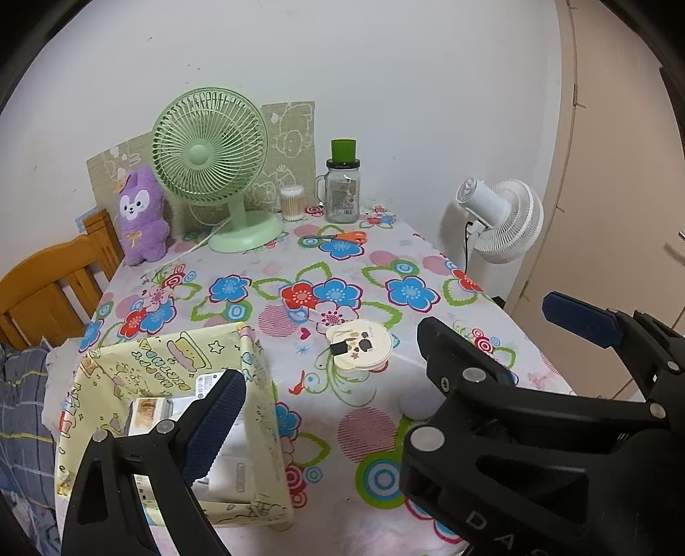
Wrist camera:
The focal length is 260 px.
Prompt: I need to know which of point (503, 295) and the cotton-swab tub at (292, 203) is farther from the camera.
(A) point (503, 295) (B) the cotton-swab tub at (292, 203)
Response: (A)

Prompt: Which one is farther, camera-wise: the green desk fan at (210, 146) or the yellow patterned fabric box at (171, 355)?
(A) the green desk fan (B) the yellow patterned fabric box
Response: (A)

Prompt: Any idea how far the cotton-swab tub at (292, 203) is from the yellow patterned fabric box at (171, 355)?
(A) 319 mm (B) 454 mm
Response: (B)

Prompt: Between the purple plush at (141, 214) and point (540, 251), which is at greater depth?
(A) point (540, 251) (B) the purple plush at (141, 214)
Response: (A)

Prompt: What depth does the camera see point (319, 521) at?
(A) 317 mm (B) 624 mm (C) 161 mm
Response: (C)

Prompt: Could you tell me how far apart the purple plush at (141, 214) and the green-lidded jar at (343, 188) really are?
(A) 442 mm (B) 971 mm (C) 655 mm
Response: (A)

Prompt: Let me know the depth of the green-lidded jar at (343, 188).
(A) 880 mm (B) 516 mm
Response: (B)

